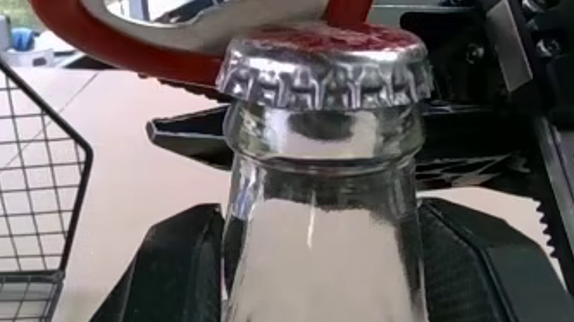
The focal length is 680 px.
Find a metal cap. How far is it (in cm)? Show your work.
Location: (305, 68)
Edge pixels: (221, 68), (430, 68)
Span in pixels = 430 - 221 = 209 px
Real span ≈ 2.5 cm
Depth = focal length * real span / span in pixels = 680 * 2.5 / 209 = 8.1 cm
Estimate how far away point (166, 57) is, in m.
0.10
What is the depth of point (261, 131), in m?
0.08
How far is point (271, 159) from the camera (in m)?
0.08
